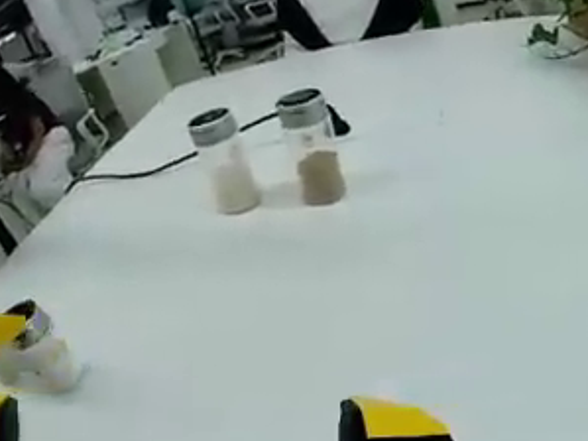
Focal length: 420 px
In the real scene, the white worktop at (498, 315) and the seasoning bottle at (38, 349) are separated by 37.8 cm, point to point.
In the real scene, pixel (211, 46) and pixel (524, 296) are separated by 488.1 cm, point to point.
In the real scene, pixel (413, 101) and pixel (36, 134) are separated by 203.9 cm, point to point.
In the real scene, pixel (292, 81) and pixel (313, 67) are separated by 10.0 cm, point to point.
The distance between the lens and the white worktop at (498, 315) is 29.4 cm.
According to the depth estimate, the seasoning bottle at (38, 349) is 28.9 cm from the camera.
